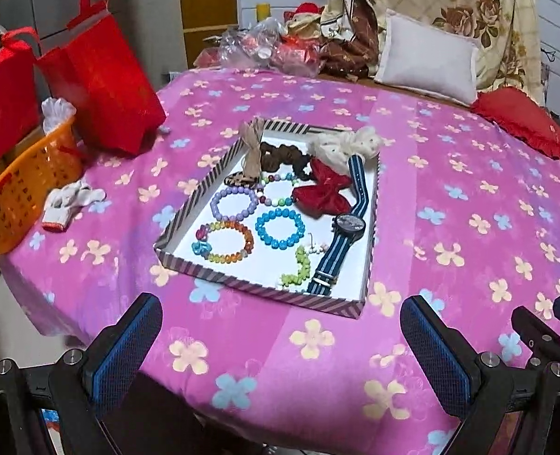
- Give me the range from the camera to the striped tray @ [173, 226]. Measure in inches. Tell me briefly.
- About 12.7 inches from the camera.
- Does the photo show a pink flowered cloth? True or false?
- true
